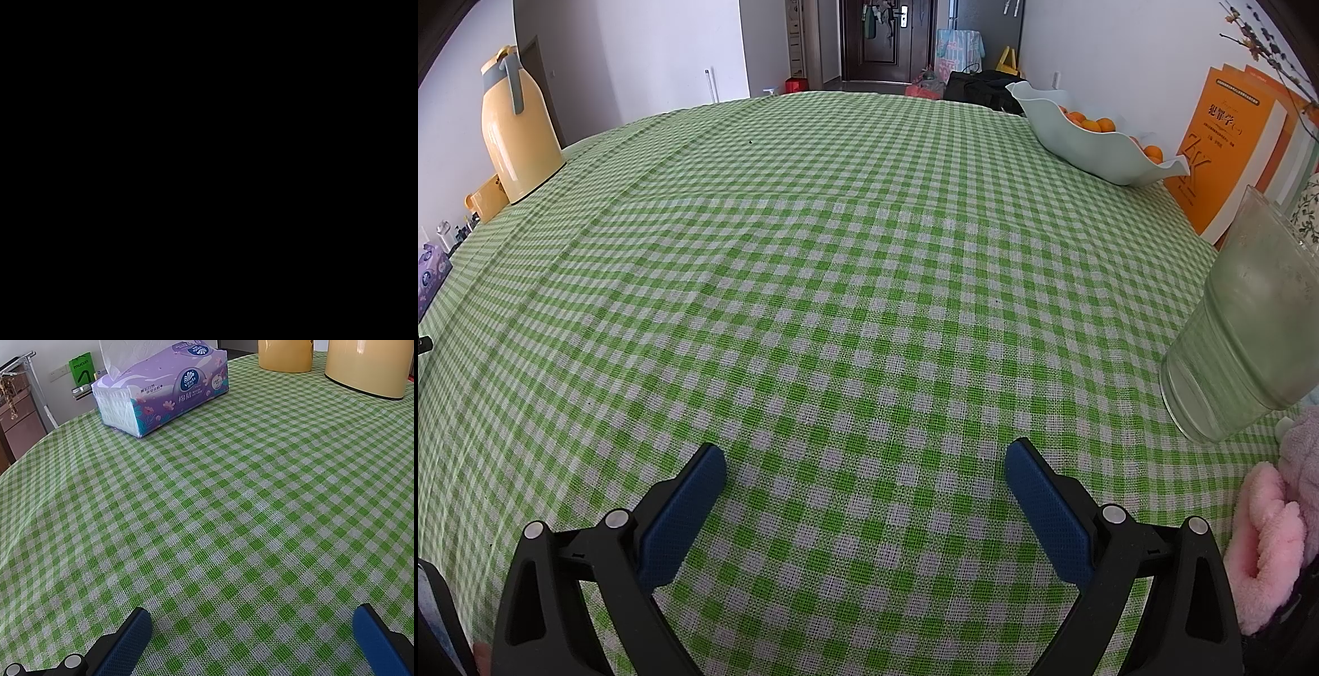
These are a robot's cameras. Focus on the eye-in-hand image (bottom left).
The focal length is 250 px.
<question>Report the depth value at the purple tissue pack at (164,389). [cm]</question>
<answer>The depth is 21.7 cm.</answer>
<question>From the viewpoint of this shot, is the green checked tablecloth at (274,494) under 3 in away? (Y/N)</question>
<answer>N</answer>
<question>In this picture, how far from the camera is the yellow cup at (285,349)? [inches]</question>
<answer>Depth: 12.1 in.</answer>
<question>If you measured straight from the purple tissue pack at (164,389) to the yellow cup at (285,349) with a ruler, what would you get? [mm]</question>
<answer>Roughly 216 mm.</answer>
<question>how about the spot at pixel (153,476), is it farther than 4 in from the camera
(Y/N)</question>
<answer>Y</answer>
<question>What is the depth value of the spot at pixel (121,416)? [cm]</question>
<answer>About 23.8 cm from the camera.</answer>
